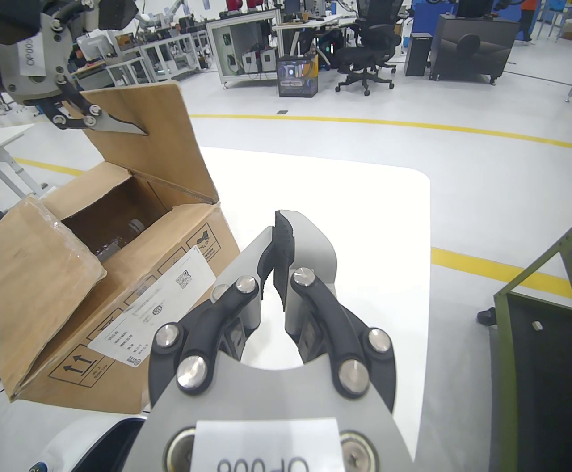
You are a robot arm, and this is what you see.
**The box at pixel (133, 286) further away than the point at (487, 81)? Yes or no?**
No.

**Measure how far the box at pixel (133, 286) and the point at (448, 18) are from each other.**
12.4 feet.

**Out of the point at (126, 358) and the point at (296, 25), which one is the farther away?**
The point at (296, 25).

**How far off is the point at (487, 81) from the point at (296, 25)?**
8.3 feet.

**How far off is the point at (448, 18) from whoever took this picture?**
7.0 feet.

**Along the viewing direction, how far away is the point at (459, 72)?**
8.0 feet.

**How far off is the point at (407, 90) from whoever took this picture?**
8.0 feet.

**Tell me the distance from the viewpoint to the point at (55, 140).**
9.7 feet.

